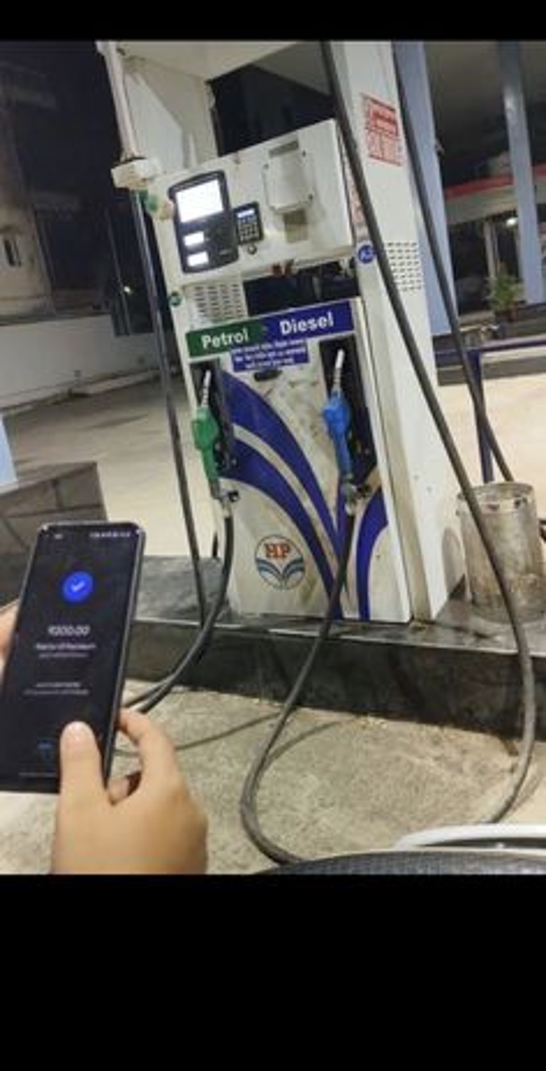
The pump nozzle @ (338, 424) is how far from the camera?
3.15 metres

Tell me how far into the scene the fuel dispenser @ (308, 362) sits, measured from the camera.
3.30 metres

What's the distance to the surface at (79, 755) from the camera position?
1.82 metres

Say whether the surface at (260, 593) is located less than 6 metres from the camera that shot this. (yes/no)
yes

